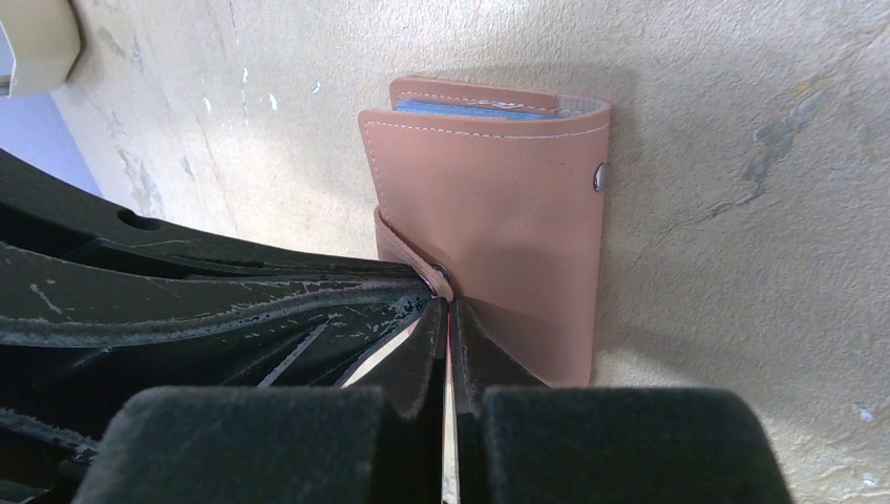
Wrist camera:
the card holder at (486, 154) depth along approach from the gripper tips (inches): 0.5
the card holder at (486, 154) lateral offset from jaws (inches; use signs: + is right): 0.4
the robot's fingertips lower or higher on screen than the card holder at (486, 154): lower
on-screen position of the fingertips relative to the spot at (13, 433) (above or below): above
